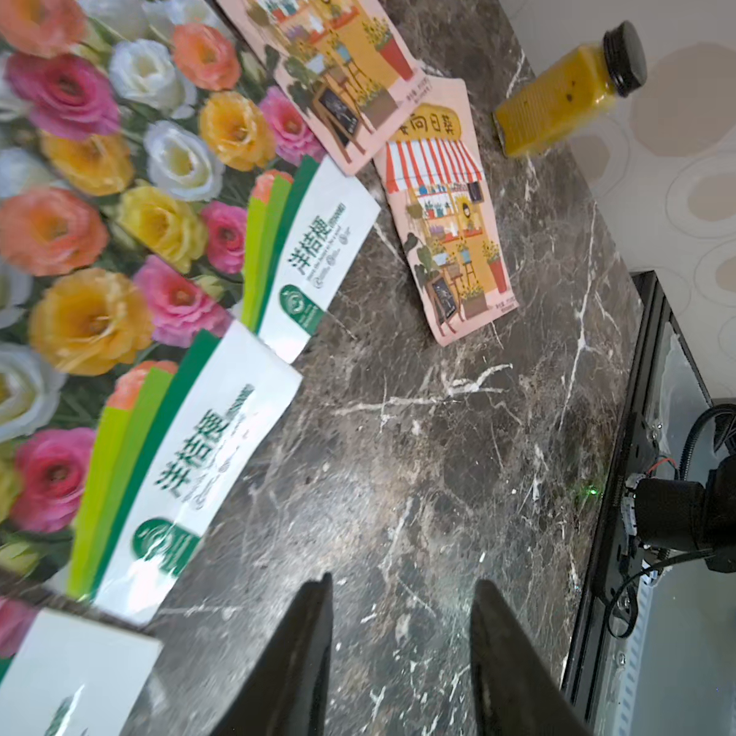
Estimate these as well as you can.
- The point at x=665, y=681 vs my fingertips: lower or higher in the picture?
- In the picture, the point at x=665, y=681 appears lower than the fingertips.
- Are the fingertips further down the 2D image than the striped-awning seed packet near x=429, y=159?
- Yes.
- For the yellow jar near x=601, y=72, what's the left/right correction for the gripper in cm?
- 14.8 cm right, roughly.
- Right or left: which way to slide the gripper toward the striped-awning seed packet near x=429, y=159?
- From what I can see, right.
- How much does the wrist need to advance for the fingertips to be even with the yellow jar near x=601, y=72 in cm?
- 29.3 cm.
